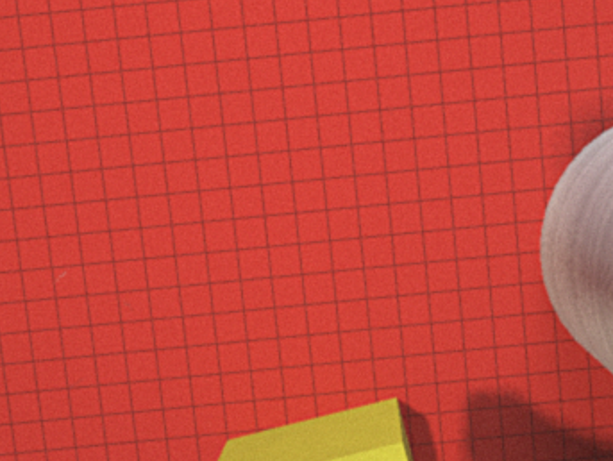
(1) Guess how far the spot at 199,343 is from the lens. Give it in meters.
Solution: I'd say 0.24 m.
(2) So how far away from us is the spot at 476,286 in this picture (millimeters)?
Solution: I'd say 228 mm.
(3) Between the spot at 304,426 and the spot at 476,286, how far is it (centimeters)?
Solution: Best guess: 7 cm.
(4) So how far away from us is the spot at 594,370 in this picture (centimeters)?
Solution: 23 cm or so.
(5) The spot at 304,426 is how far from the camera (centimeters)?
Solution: It's about 23 cm away.
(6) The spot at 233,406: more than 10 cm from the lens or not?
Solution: yes
